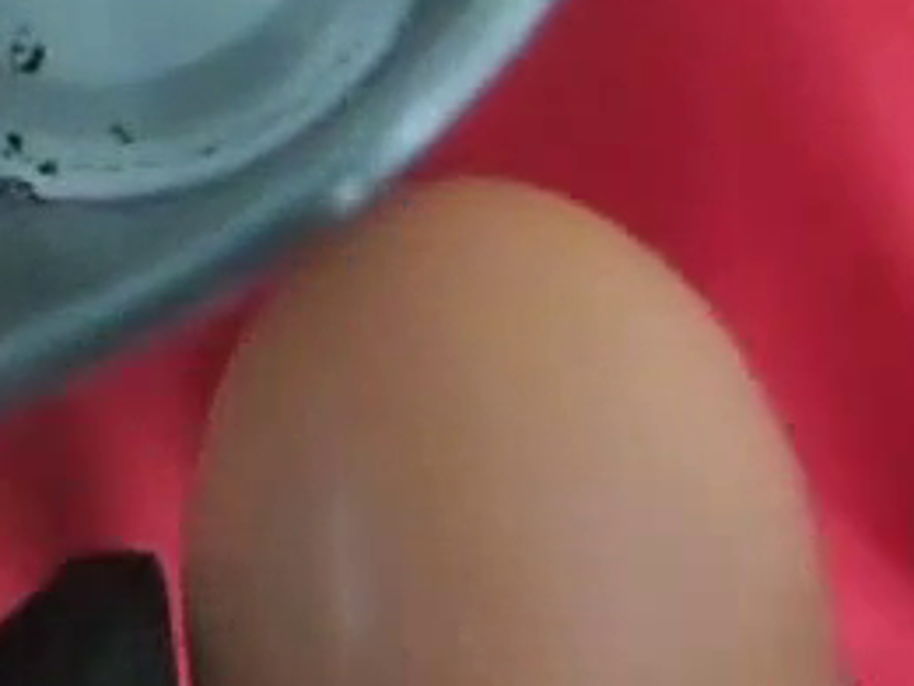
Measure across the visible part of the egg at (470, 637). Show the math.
Actual span ≈ 4.1 cm
Edges: (190, 637), (835, 637)
Span in the image = 835 − 190 = 645 px
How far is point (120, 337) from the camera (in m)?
0.059
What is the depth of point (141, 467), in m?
0.135
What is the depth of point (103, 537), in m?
0.135
